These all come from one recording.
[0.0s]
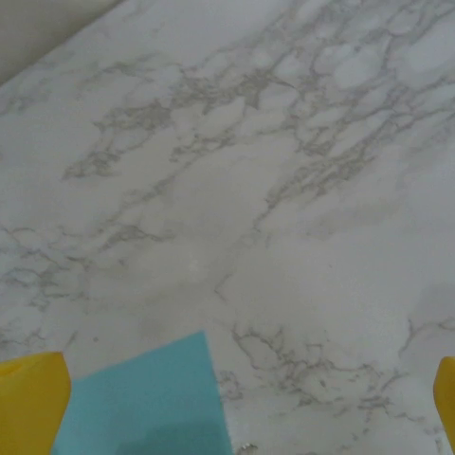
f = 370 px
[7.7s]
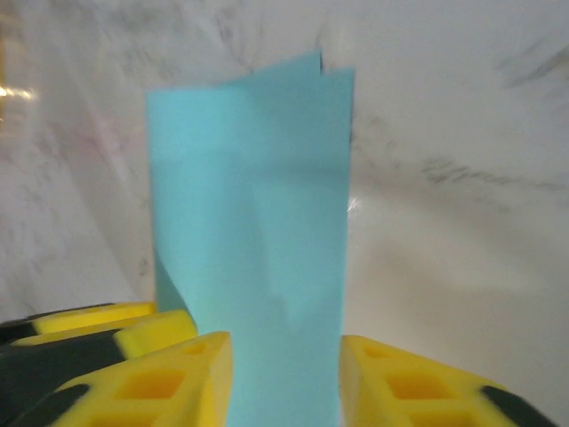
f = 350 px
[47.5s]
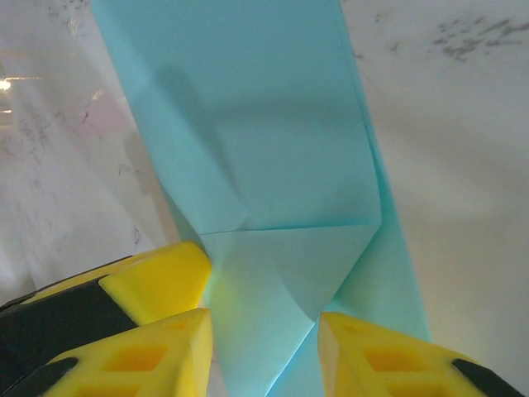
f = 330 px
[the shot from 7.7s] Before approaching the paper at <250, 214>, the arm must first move 1.5 centimeters left and 1.3 centimeters up.
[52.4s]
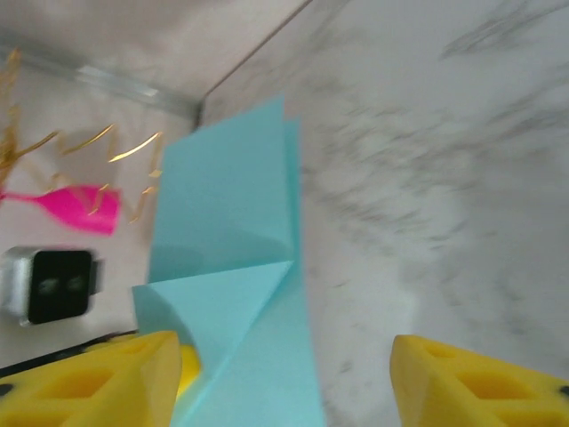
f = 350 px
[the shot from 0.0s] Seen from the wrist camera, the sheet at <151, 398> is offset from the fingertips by 6.1 centimeters left.
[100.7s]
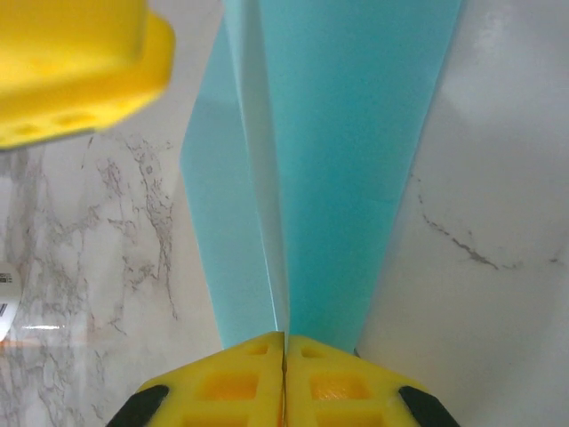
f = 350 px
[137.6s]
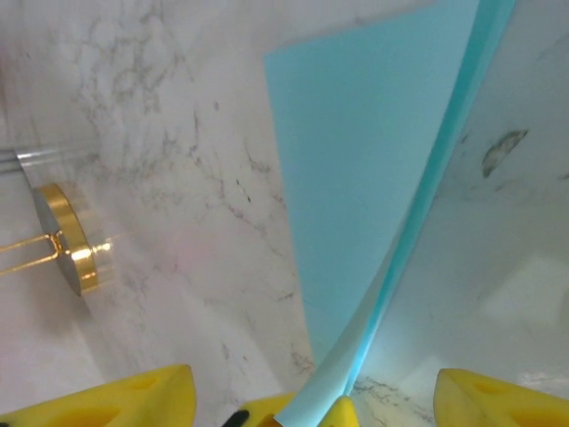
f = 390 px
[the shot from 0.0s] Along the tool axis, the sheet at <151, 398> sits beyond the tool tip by 9.0 centimeters.
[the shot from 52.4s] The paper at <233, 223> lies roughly 10.7 centimeters from the fingertips.
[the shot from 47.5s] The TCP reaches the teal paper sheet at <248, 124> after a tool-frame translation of 0.6 centimeters left, 5.2 centimeters up and 2.7 centimeters forward.
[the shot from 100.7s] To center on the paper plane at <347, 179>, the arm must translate right.
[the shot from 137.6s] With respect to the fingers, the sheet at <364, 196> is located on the right.
